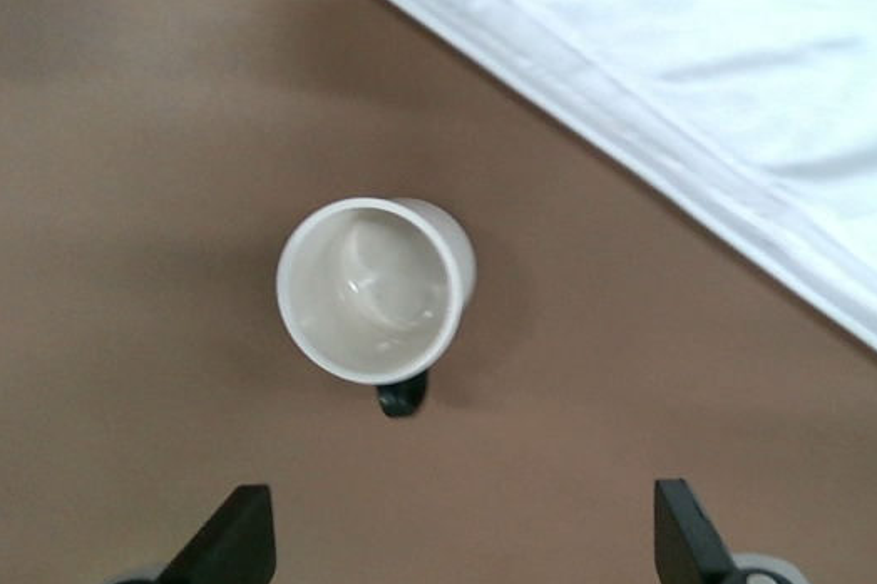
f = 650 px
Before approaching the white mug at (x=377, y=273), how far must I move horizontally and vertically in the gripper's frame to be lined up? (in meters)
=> Move the gripper 0.065 meters left and 0.024 meters up.
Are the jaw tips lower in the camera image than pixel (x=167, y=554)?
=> No.
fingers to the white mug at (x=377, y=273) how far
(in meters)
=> The gap is 0.233 meters.
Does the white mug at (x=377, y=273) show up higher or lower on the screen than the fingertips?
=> The white mug at (x=377, y=273) is higher in the photo.
